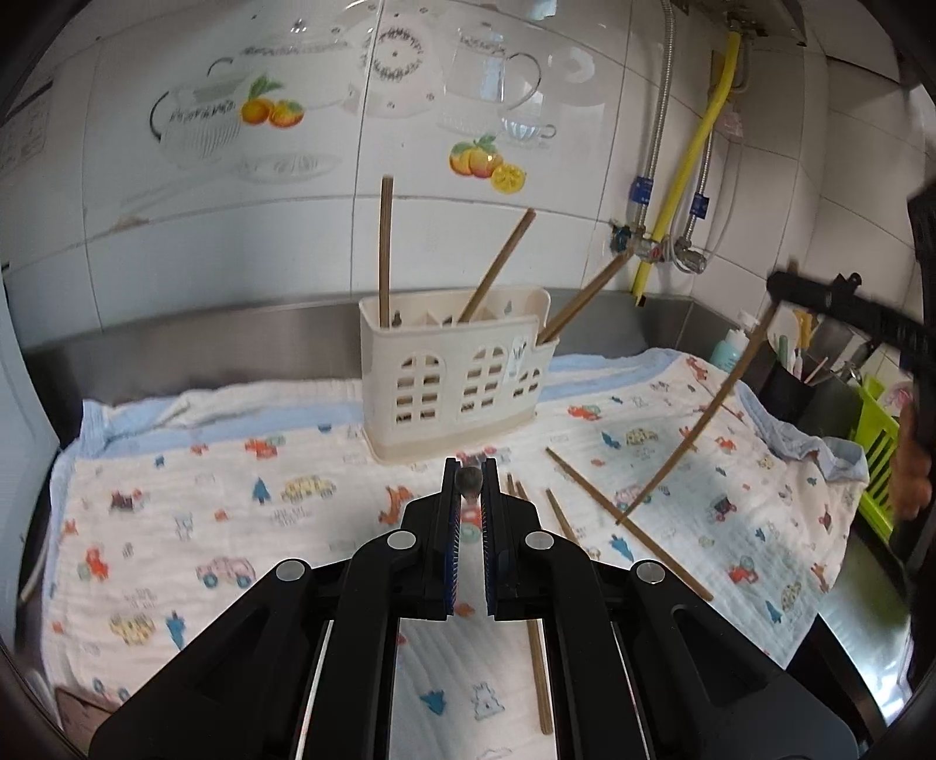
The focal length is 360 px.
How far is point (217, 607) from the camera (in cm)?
17.3
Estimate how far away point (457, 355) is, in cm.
29.5
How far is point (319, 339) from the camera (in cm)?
36.9
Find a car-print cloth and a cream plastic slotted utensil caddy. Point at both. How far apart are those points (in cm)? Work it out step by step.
Car-print cloth: pixel (176, 515), depth ≈ 22.2 cm
Cream plastic slotted utensil caddy: pixel (457, 380), depth ≈ 31.2 cm
Offset in the image plane ≈ 27.7 cm
Depth offset = 31.2 − 22.2 = 9.0 cm
Straight-line distance = √(offset in the image plane² + depth offset²) = √(27.7² + 9.0²) = 29.1 cm
